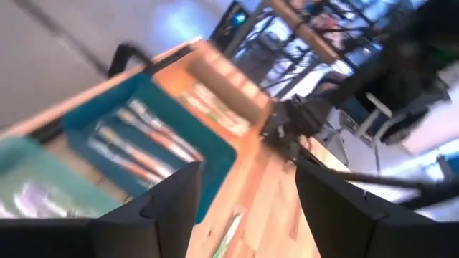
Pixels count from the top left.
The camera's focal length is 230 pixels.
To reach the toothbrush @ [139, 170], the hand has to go left.
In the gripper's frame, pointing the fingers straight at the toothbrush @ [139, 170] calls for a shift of 168 millimetres left and 145 millimetres down.
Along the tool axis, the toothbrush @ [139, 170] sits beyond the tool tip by 255 millimetres.
